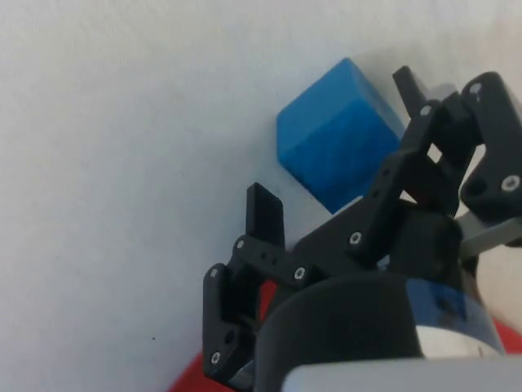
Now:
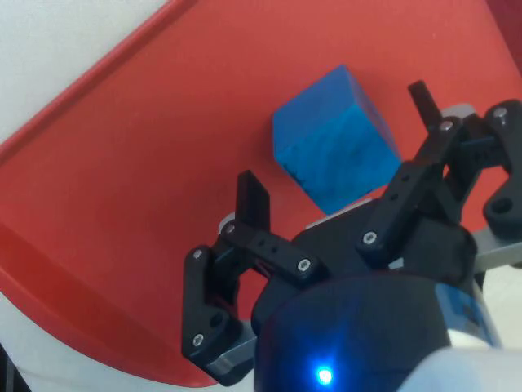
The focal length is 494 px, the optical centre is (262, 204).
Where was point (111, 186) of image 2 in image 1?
out of view
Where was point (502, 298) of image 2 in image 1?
out of view
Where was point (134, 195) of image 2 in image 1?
out of view
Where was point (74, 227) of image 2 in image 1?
out of view
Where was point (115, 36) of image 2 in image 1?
[163, 368]
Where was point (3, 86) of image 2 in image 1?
out of view
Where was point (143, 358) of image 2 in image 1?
out of view
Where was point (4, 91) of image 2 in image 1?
out of view
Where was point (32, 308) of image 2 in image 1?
out of view
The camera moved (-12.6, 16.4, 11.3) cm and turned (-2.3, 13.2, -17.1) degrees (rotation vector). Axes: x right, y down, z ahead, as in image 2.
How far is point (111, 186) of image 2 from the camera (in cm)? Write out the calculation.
In image 1: out of view, so can't triangulate
Depth by eye ≈ 31.8 cm
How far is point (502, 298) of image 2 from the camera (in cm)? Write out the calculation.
In image 1: out of view, so can't triangulate
Depth by eye ≈ 37.7 cm
